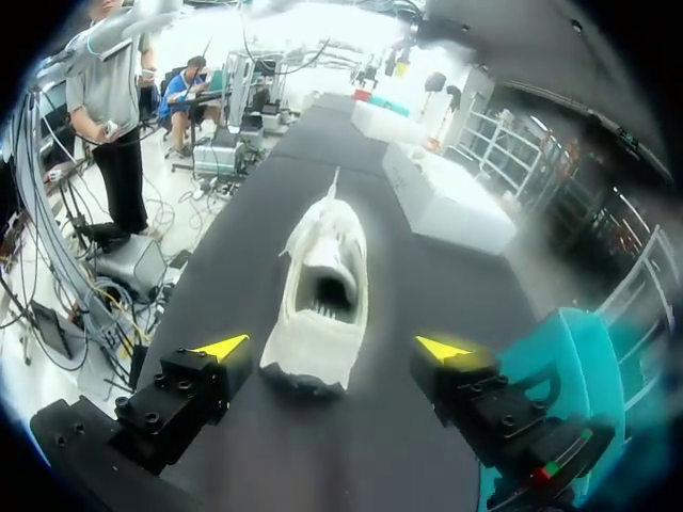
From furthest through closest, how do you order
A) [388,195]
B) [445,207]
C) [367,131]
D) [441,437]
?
[367,131] → [388,195] → [445,207] → [441,437]

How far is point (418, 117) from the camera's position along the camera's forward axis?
357.0 centimetres

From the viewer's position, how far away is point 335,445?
0.161m

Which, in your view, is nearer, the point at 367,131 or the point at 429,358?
the point at 429,358

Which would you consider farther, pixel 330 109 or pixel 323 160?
pixel 330 109

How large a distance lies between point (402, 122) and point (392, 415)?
1143 millimetres

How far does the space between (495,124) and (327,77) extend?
3169mm

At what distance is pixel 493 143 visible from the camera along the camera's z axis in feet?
9.268

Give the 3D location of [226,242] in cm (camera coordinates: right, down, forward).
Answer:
(-16.2, -2.2, 31.1)

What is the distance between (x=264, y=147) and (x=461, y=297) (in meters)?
2.529

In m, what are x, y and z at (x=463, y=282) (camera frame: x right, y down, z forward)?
(0.246, 0.047, 0.378)

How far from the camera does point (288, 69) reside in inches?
104.26

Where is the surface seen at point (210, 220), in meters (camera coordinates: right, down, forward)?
(-0.880, -0.264, 1.417)

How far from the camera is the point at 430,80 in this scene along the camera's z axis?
2.979 m

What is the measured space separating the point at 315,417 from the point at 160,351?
0.180m

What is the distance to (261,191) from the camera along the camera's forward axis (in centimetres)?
42.7

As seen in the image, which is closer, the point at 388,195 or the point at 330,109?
the point at 388,195

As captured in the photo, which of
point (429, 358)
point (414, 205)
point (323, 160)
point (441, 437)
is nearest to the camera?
point (429, 358)

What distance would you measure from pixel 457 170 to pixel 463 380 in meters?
0.768

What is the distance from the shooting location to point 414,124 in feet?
3.066

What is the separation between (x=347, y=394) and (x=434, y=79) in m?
4.830

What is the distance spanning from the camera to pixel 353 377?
220 millimetres

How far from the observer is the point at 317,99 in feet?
6.125
